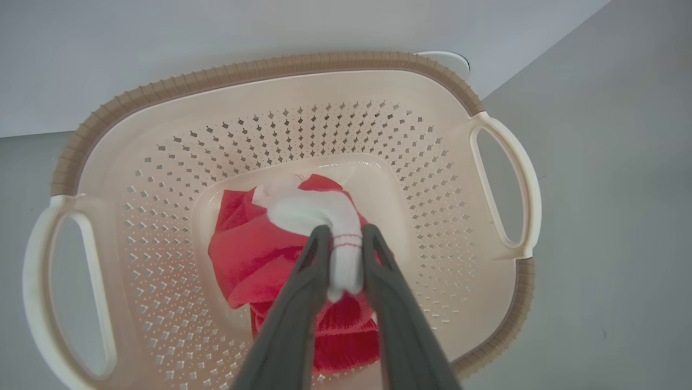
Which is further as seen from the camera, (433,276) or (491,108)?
(491,108)

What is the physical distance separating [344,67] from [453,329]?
0.660ft

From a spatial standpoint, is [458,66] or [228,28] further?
[458,66]

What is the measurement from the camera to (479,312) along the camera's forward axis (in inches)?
7.15

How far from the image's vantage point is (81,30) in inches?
5.00

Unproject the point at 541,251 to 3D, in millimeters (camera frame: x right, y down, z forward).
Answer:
(278, 88, 367)

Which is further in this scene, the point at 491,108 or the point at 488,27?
the point at 491,108

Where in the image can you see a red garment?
(243, 260)

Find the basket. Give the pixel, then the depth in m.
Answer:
(270, 62), 0.172 m

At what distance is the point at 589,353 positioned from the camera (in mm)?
352

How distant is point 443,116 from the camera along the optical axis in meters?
0.19

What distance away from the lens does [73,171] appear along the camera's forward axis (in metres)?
0.16

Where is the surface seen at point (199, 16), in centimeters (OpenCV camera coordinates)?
(-7.7, -9.0, 13.3)

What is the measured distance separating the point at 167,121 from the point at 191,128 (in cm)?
1.6

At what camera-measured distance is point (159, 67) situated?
166 mm

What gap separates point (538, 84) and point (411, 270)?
0.39 meters

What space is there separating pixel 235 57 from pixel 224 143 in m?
0.08

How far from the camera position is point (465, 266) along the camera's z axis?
198 mm

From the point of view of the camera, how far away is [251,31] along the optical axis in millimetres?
150
